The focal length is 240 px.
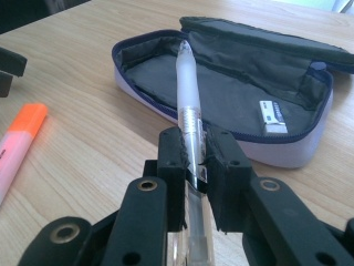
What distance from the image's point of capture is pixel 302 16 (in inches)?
15.91

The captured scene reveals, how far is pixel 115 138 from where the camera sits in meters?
0.227

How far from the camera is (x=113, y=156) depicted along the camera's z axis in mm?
212

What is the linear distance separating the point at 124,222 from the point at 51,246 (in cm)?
1.6

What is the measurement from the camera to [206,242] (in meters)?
0.084

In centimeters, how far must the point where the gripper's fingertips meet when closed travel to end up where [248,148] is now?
8.4

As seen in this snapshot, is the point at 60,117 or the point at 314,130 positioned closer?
the point at 314,130

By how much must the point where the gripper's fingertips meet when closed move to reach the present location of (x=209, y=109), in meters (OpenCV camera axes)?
(0.025, -0.032, 0.127)

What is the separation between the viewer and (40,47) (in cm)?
36.4

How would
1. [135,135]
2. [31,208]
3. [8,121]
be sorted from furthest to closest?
[8,121] > [135,135] > [31,208]

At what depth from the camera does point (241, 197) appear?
75 millimetres

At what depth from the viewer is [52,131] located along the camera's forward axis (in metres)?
0.237

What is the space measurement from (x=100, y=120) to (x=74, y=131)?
0.027 meters

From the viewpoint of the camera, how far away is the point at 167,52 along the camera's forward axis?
0.317m

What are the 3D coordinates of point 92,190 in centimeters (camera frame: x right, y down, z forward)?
(-6.7, 4.5, 19.0)

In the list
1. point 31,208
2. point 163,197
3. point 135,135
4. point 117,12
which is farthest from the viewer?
point 117,12

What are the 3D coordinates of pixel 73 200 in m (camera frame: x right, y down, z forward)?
(-0.080, 0.052, 0.184)

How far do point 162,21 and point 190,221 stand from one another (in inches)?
15.54

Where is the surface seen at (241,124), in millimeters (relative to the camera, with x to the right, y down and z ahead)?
(60, -8, 223)

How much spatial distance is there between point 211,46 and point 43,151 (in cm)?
22.3

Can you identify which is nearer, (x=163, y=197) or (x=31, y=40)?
(x=163, y=197)

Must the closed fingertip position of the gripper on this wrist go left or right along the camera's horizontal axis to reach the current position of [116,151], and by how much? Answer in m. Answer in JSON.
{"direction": "left", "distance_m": 0.061}

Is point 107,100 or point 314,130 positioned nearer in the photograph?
point 314,130

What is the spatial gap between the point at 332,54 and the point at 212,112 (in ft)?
0.403

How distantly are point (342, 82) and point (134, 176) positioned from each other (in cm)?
25.4

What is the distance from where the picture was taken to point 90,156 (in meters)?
0.213

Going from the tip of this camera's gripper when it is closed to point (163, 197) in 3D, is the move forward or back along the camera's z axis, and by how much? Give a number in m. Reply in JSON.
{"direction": "back", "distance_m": 0.047}
